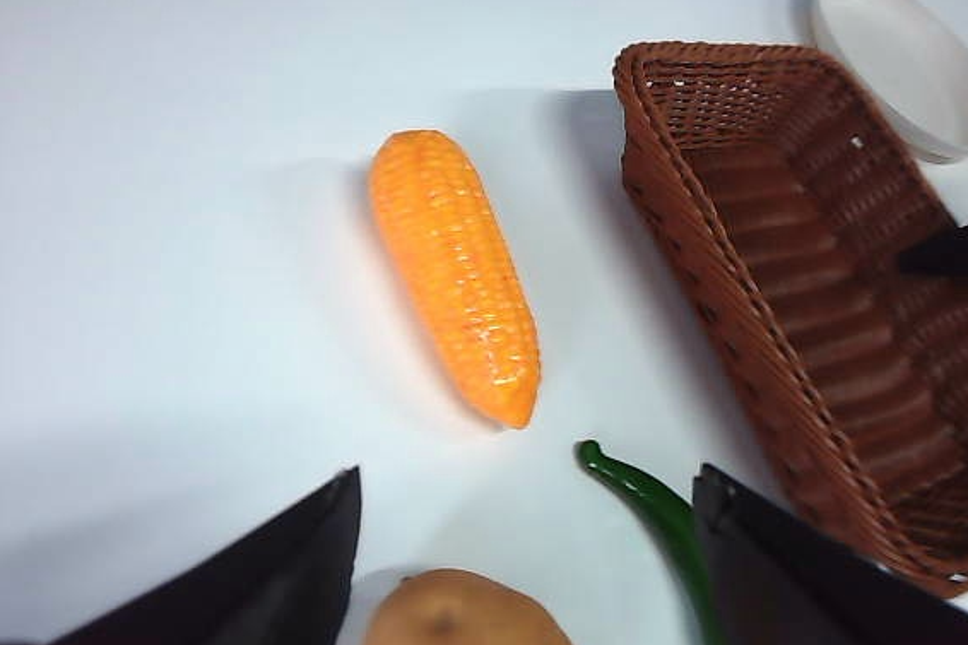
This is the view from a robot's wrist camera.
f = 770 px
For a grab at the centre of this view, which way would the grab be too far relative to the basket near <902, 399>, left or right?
Left.
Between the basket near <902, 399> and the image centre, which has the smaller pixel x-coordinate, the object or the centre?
The centre.
